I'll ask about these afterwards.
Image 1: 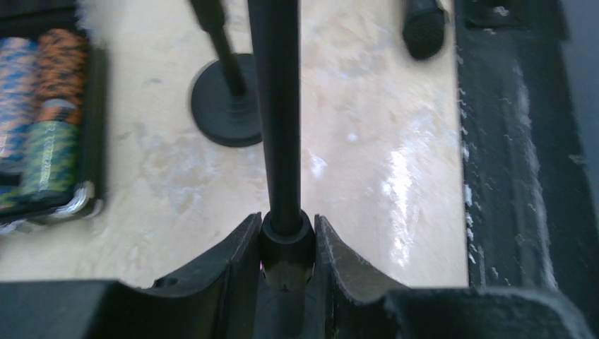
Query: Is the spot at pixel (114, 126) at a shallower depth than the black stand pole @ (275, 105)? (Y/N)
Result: N
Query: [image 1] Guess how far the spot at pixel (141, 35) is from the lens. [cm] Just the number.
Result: 36.2
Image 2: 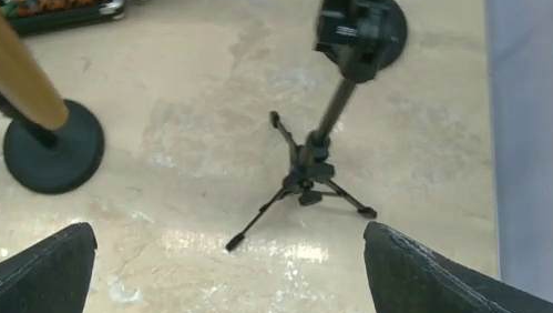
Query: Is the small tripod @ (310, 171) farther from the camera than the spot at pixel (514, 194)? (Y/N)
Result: N
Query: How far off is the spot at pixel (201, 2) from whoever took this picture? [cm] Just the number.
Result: 59.1
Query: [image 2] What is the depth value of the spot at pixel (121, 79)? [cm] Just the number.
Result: 54.9
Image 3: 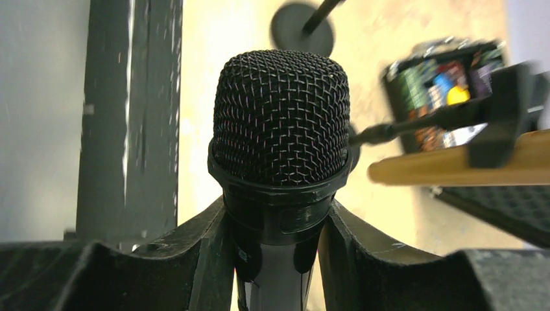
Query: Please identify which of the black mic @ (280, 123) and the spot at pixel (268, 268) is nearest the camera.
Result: black mic @ (280, 123)
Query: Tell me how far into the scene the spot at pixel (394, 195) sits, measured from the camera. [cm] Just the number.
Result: 49.5
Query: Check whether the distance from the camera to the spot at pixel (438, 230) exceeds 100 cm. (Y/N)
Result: N
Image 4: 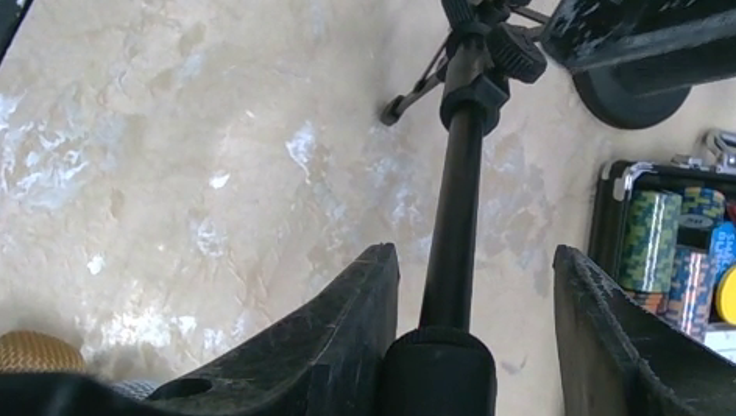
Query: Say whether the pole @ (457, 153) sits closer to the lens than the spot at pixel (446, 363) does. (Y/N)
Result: N
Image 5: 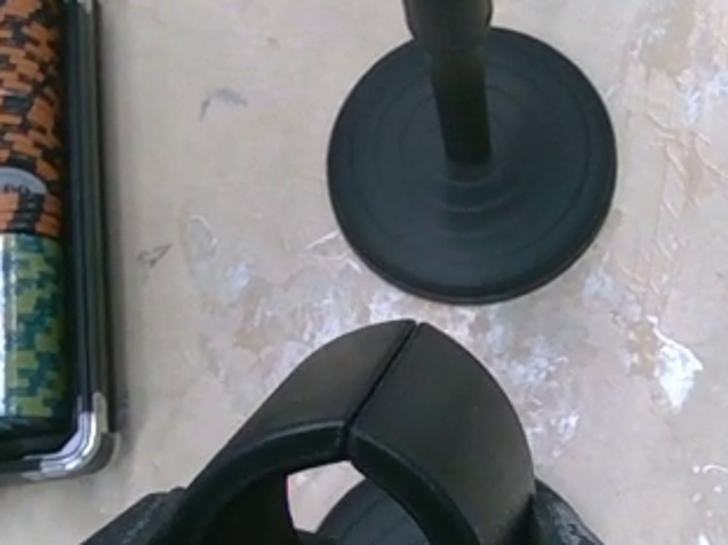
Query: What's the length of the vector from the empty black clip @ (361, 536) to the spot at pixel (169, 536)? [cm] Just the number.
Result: 24.0
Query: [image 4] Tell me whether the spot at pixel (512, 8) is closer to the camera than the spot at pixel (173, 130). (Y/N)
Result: Y
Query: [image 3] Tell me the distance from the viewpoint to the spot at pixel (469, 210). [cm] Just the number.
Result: 41.8
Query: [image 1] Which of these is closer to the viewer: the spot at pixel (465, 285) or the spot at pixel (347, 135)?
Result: spot at pixel (465, 285)
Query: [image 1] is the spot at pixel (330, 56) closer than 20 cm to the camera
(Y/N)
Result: N
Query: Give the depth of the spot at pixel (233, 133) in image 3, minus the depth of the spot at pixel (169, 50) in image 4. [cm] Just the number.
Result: -27.2
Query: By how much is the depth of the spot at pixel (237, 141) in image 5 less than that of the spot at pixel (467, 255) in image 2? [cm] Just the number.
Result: 11.4
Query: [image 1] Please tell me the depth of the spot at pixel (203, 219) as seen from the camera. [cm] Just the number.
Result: 28.3
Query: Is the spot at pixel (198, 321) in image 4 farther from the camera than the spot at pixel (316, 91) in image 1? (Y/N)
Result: Y
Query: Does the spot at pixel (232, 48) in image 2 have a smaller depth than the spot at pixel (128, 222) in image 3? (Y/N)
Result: N
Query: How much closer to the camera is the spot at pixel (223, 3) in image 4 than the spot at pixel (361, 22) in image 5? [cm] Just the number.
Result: 6.1
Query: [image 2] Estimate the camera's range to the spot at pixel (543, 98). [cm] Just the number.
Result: 52.8
